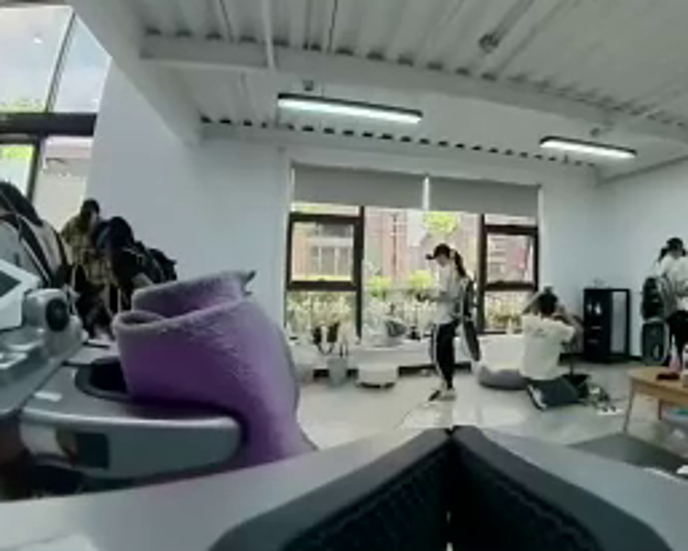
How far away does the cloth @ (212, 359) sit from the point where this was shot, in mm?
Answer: In this image, the depth of the cloth @ (212, 359) is roughly 179 mm.
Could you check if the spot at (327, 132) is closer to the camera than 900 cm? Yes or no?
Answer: Yes.
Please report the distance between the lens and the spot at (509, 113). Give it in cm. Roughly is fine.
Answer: The distance from the camera to the spot at (509, 113) is 373 cm.
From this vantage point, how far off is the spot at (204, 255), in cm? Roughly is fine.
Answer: The range from the camera to the spot at (204, 255) is 488 cm.
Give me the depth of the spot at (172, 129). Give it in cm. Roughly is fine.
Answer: The spot at (172, 129) lies at roughly 426 cm from the camera.
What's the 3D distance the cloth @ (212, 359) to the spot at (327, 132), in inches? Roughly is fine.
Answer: The 3D distance between the cloth @ (212, 359) and the spot at (327, 132) comes to 197 in.
